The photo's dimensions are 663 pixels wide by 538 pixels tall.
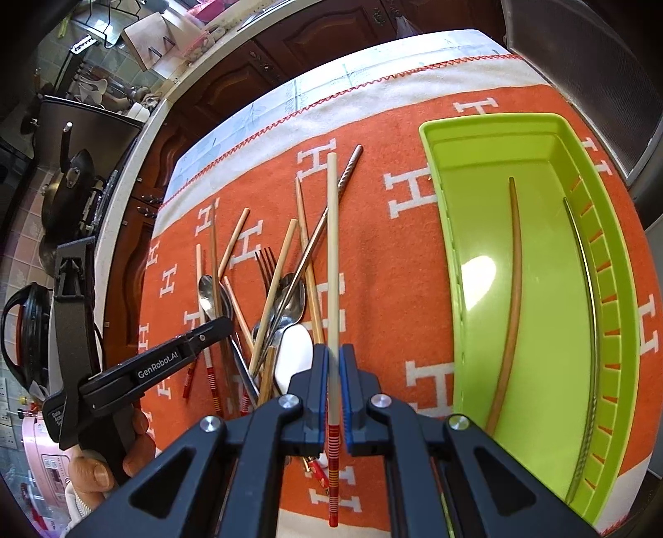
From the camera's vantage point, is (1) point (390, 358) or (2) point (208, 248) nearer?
(1) point (390, 358)

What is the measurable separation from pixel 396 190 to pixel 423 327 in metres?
0.11

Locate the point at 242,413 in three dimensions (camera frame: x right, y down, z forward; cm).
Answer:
(-8.4, 12.1, 20.7)

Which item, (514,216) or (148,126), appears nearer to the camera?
(514,216)

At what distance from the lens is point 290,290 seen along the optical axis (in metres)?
0.20

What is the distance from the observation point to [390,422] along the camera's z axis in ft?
0.23

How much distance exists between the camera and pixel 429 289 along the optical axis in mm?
162

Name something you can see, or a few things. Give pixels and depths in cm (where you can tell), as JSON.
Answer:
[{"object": "white spoon", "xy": [294, 360], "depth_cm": 17.9}, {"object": "brown chopstick", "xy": [516, 289], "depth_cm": 13.0}, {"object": "metal chopstick", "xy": [590, 298]}, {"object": "green tray", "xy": [443, 199], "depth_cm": 12.6}, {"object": "cream chopstick", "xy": [332, 256], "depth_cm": 13.4}]

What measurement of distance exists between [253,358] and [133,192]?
57.7 cm

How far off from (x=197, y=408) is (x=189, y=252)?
20.4 centimetres

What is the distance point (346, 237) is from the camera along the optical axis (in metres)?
0.20

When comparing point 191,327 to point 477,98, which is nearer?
point 477,98

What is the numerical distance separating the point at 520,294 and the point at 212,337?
0.23 m

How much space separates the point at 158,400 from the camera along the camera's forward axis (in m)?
0.28

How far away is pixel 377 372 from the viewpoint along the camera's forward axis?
0.16 metres

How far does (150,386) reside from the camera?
0.10 m

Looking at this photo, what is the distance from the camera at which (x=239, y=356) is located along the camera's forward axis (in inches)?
8.12

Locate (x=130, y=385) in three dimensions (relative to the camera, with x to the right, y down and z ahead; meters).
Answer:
(-0.107, 0.054, 0.095)
